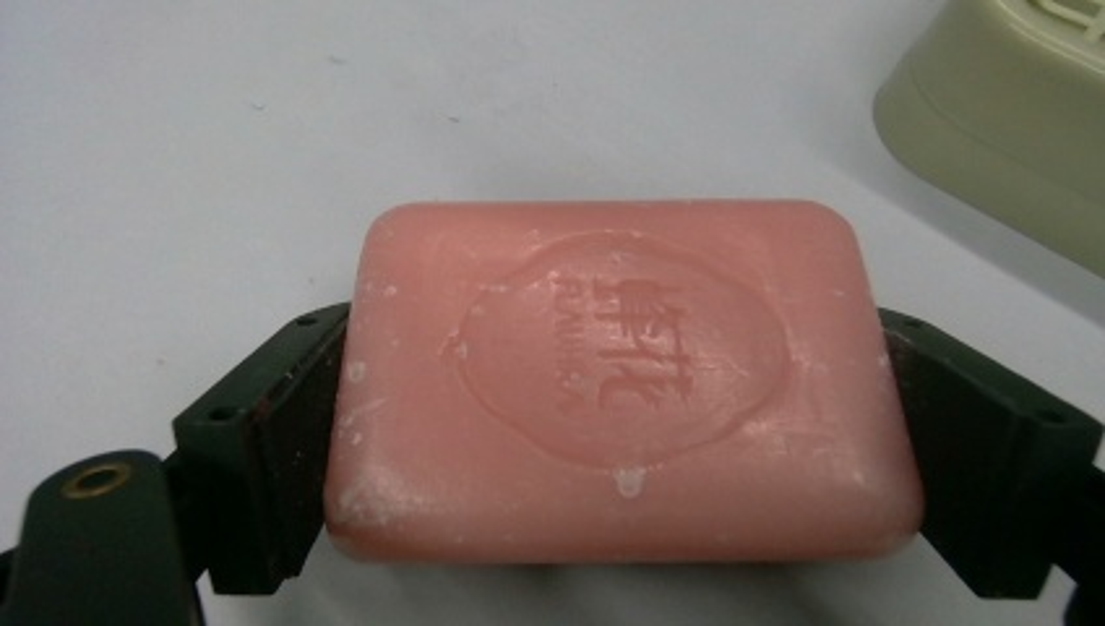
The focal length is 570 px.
- The pink soap bar at (613, 379): how wide? Give it in meters.
- Approximately 0.05 m.
- What length does the pink soap bar at (613, 379) have? Give it in meters.
- Approximately 0.07 m.
- Guess how far the cream soap dish at (1017, 118) is from the lens. Give it in meters.
- Approximately 0.10 m.
